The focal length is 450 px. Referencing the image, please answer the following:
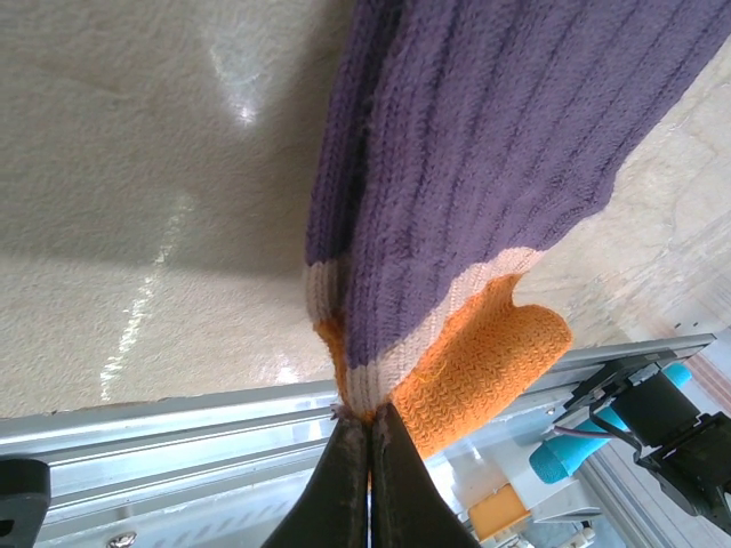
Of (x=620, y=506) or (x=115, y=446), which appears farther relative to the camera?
(x=620, y=506)

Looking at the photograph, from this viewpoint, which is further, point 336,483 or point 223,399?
point 223,399

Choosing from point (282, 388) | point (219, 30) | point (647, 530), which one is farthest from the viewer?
point (647, 530)

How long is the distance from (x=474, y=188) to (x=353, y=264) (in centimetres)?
3.0

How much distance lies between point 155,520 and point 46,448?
0.088 meters

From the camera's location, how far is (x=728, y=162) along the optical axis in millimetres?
173

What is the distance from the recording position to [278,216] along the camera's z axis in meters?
0.090

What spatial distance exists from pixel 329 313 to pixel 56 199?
0.049 m

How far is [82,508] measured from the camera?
0.482ft

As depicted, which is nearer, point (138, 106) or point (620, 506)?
point (138, 106)

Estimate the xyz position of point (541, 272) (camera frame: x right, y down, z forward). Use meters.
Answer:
(0.069, 0.000, 0.170)

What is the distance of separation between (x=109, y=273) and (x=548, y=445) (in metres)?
0.597

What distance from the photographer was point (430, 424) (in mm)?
112

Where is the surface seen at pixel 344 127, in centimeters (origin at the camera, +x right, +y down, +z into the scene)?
(-0.3, -2.4, 7.3)

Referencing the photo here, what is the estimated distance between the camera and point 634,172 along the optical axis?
144 millimetres

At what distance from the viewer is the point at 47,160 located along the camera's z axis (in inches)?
2.46

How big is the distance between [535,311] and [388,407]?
7.3 cm

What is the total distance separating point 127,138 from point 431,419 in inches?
3.57

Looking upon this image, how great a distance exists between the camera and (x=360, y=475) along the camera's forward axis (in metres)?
0.064

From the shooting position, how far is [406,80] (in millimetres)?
68

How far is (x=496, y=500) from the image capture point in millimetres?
888

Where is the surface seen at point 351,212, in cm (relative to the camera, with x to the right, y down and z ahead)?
(-0.2, -1.0, 7.9)

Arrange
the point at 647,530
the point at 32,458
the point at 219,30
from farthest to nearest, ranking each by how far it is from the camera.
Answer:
the point at 647,530 → the point at 32,458 → the point at 219,30
